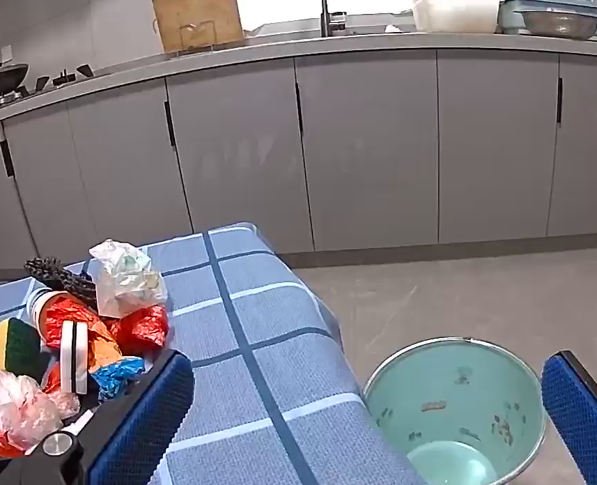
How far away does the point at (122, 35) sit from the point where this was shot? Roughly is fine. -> Approximately 1.8 m.
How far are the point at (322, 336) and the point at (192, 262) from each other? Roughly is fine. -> Somewhere around 0.3 m.
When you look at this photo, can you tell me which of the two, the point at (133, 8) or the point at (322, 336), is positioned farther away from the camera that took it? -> I think the point at (133, 8).
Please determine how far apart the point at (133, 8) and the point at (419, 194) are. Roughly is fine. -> Just about 1.5 m.
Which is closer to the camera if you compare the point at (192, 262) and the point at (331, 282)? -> The point at (192, 262) sits closer.
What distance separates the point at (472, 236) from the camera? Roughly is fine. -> Somewhere near 1.4 m.
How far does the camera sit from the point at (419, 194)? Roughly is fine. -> 1.3 m from the camera.
